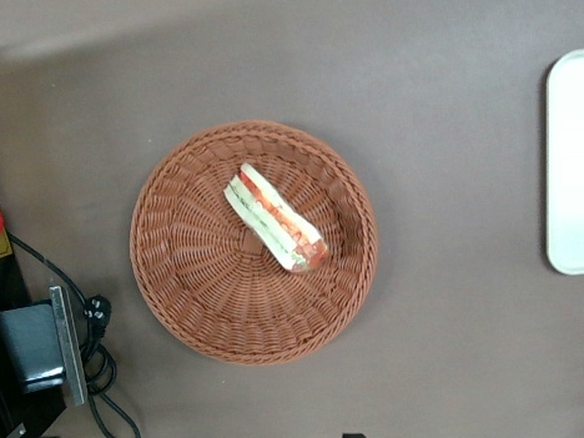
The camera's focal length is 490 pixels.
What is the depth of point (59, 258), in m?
0.644
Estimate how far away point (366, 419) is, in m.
0.668
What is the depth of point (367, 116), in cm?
58.8
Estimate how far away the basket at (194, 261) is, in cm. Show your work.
True size ≈ 29.1 cm
Edges: (130, 242), (376, 242)
Size in pixels = 376 − 130 = 246 px
Depth = focal length × true size ÷ size in pixels = 490 × 29.1 ÷ 246 = 58.0 cm
